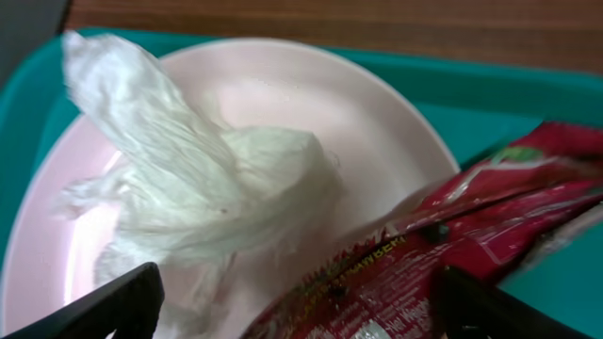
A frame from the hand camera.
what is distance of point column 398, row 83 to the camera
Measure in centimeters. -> 13.4 centimeters.
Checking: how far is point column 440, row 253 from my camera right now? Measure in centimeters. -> 8.8 centimeters.
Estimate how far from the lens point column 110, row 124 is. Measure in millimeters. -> 120 millimeters.
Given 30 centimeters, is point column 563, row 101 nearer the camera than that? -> Yes.
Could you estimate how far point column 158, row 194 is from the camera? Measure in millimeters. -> 131 millimeters.
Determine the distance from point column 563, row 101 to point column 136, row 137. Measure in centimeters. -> 17.1 centimeters.
